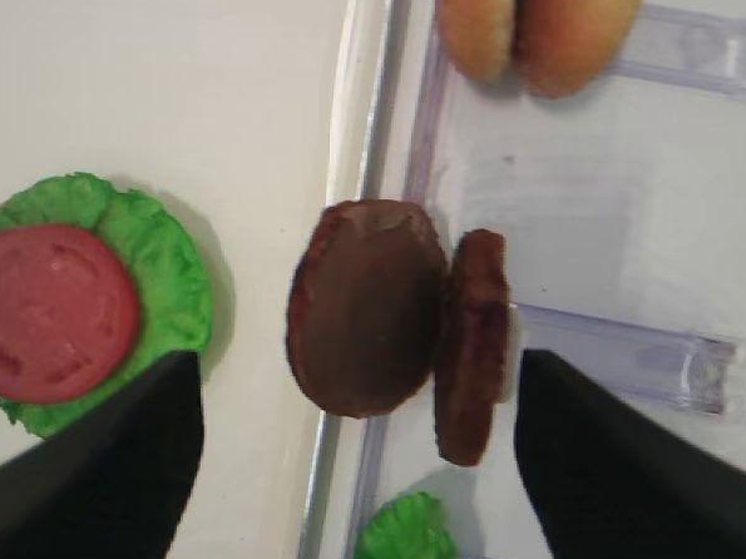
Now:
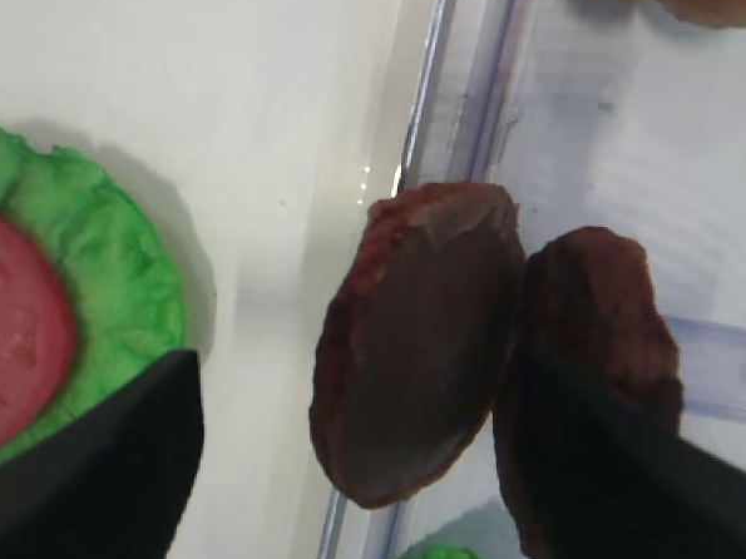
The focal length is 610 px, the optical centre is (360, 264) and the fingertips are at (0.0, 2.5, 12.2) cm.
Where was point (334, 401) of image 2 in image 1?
[296, 322]
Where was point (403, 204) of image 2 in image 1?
[340, 206]
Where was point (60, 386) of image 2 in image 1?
[128, 351]
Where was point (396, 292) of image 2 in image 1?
[336, 260]
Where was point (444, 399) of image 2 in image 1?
[386, 351]
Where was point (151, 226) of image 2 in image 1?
[191, 242]
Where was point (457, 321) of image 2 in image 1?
[386, 292]
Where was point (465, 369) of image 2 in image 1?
[399, 332]
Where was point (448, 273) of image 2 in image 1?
[374, 255]
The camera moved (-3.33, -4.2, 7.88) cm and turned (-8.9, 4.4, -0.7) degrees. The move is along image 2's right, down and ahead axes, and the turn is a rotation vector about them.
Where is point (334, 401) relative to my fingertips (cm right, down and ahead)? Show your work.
Match in image 1: (296, 322)
Lens distortion: small
Without the rotation = (296, 322) rotated by (8.9, -4.4, 0.7) degrees = (248, 226)
Shift in y = 226 - 401 = -175 px
Pixels from centre = 226 - 264 = -38 px
Depth = (focal length * move down - pixels from centre * move ahead) / shift = (610 * (-4.2) - (-38) * 7.88) / (-175) = (-2562 - (-299.44)) / (-175) = -2262.56 / (-175) = 12.9 cm
Right of the camera = (x - centre x) * depth / focal length = (334 - 360) * 12.9 / 610 = -0.5 cm
Down from the camera = (y - centre y) * depth / focal length = (401 - 264) * 12.9 / 610 = 2.9 cm
Offset = (right, down, depth) - fingertips = (-0.5, 2.9, 12.9) - (0.0, 2.5, 12.2) = (-0.5, 0.4, 0.7) cm
Between the fingers? yes
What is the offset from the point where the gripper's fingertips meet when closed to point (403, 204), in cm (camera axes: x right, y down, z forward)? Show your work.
Match in image 1: (340, 206)
Lens distortion: small
Without the rotation = (340, 206) rotated by (8.9, -4.4, 0.7) degrees = (293, 107)
Shift in x = 293 - 403 = -110 px
Pixels from centre = 293 - 360 = -67 px
Depth = (focal length * move right - pixels from centre * move ahead) / shift = (610 * (-3.33) - (-67) * 7.88) / (-110) = (-2031.3 - (-527.96)) / (-110) = -1503.34 / (-110) = 13.7 cm
Right of the camera = (x - centre x) * depth / focal length = (403 - 360) * 13.7 / 610 = 1.0 cm
Down from the camera = (y - centre y) * depth / focal length = (204 - 264) * 13.7 / 610 = -1.3 cm
Offset = (right, down, depth) - fingertips = (1.0, -1.3, 13.7) - (0.0, 2.5, 12.2) = (1.0, -3.8, 1.5) cm
Between the fingers? no
